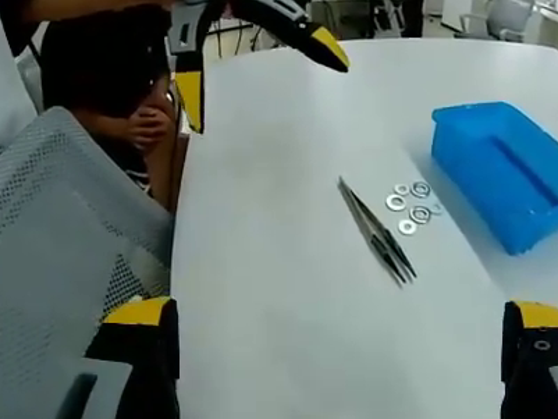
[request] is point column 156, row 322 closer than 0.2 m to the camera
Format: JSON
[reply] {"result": true}
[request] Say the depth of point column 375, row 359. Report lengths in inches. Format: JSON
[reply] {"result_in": 6.4}
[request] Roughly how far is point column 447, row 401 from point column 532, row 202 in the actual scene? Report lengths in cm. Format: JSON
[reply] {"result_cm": 21.3}
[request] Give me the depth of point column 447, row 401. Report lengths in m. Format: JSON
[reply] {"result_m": 0.131}
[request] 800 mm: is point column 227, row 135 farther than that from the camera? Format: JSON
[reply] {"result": false}
